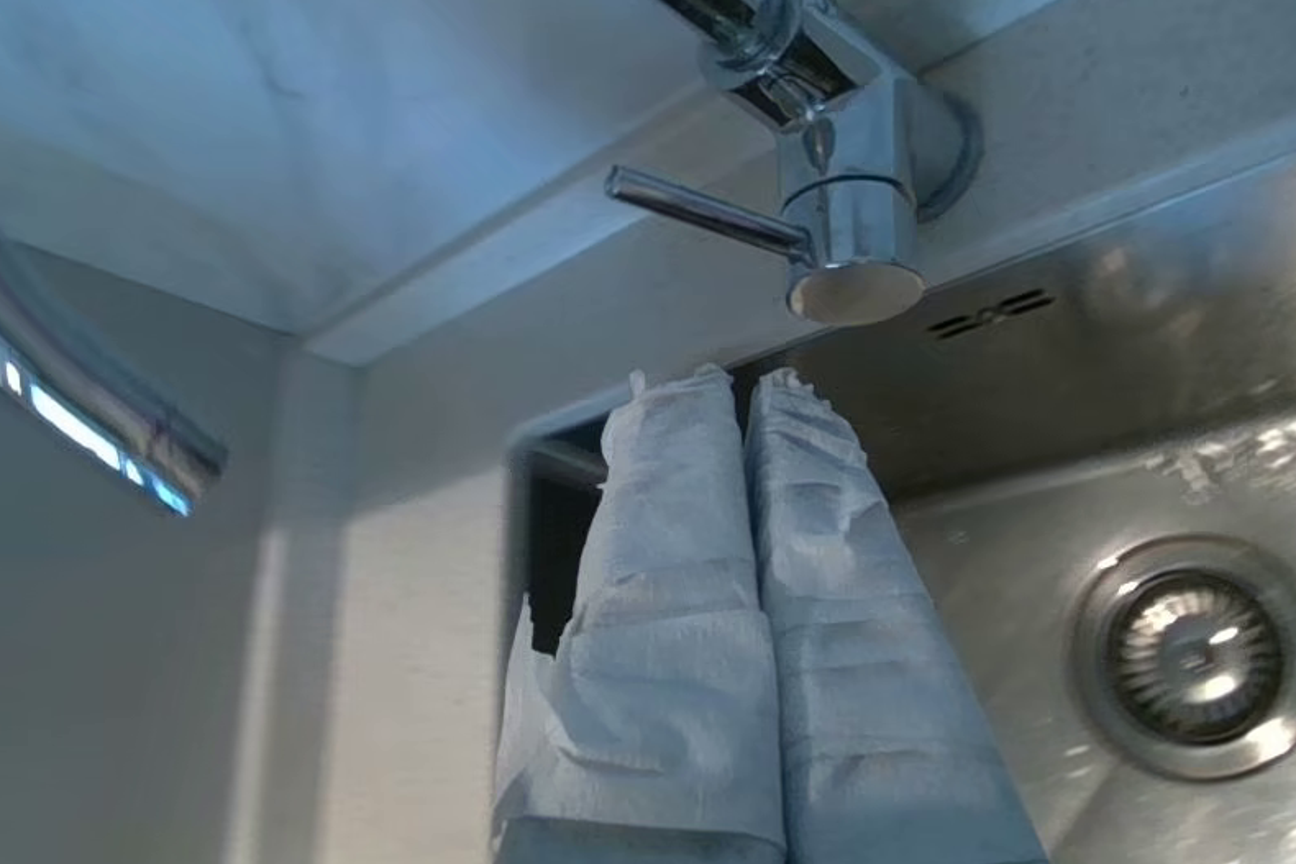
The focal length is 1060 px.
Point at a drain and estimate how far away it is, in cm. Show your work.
Position in the image: (1193, 627)
Opposite edges: (1184, 539), (1209, 778)
Size in the image = sqrt((1209 - 1184)^2 + (778 - 539)^2) = 240 px
Real size: about 11.5 cm
Distance = focal length * real size / size in the image = 1060 * 11.5 / 240 = 50.8 cm
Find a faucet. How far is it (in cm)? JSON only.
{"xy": [880, 148], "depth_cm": 34.2}
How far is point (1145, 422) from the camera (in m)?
0.533
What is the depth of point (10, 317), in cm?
22.0
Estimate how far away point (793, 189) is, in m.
0.354
